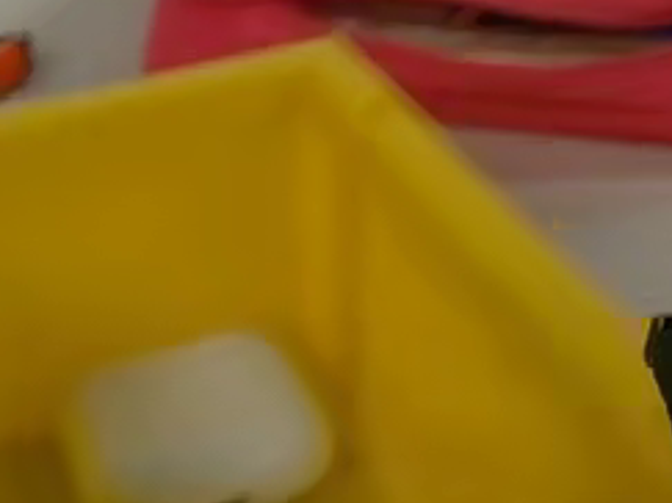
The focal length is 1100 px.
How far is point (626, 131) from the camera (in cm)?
32.3
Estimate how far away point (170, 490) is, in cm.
21.6
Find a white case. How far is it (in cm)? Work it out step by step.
Location: (192, 435)
Edge pixels: (77, 469), (316, 400)
Apparent size = sqrt((316 - 77)^2 + (469 - 400)^2) = 249 px
Physical size: about 5.2 cm
Depth = focal length * physical size / apparent size = 1100 * 5.2 / 249 = 23.0 cm
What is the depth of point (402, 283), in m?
0.204
